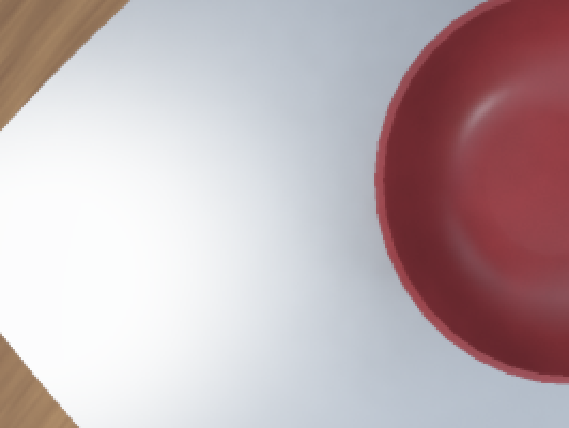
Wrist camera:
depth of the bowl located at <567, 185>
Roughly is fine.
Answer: approximately 10 inches
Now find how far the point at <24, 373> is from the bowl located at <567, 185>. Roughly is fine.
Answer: approximately 10 inches
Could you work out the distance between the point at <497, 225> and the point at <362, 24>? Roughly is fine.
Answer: approximately 4 inches
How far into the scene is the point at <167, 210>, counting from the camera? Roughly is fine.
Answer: approximately 11 inches
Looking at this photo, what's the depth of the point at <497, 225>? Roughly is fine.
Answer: approximately 11 inches
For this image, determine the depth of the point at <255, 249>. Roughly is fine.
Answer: approximately 11 inches
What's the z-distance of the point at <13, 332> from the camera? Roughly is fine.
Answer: approximately 12 inches
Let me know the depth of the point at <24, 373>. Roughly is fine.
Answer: approximately 12 inches
